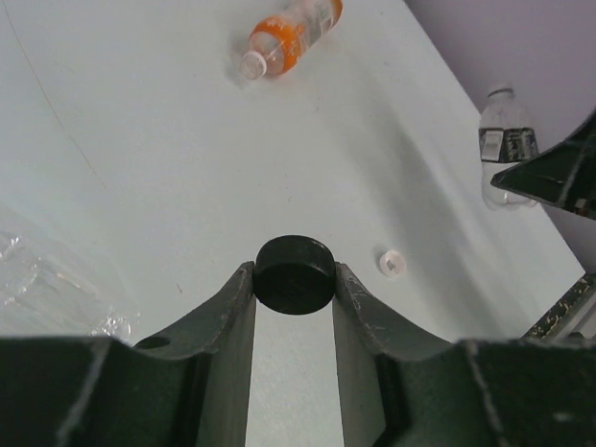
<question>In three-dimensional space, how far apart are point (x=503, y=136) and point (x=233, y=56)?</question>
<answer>34.2 centimeters</answer>
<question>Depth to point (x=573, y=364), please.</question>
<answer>3.2 centimeters</answer>
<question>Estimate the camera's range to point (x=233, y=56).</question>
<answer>48.1 centimeters</answer>
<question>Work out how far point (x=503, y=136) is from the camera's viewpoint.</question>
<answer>42.5 centimeters</answer>
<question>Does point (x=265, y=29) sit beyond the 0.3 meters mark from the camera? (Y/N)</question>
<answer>Y</answer>
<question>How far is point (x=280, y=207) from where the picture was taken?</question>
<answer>41.5 centimeters</answer>
